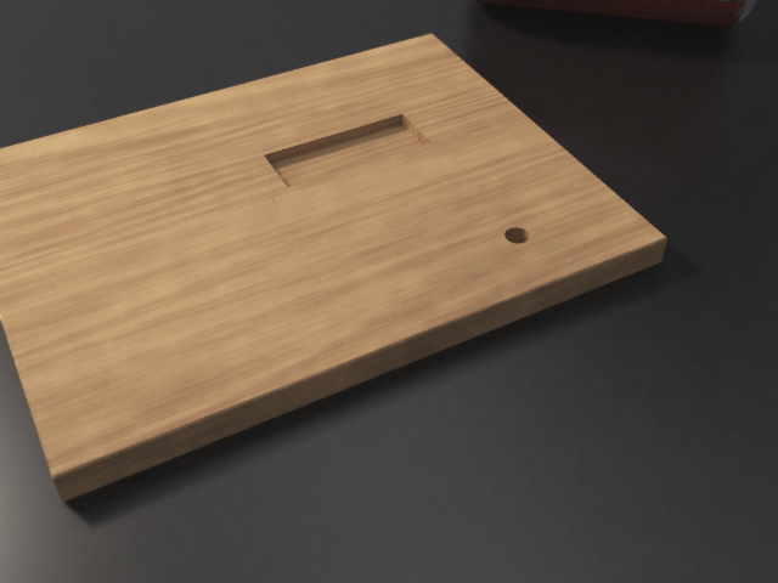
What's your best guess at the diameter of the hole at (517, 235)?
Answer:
About 0.7cm
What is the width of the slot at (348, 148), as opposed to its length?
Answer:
About 1.9cm
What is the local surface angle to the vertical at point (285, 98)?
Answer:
About 90°
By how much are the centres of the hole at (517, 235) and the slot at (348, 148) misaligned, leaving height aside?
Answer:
About 6.5cm
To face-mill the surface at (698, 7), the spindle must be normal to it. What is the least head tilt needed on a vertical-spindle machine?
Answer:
About 57°
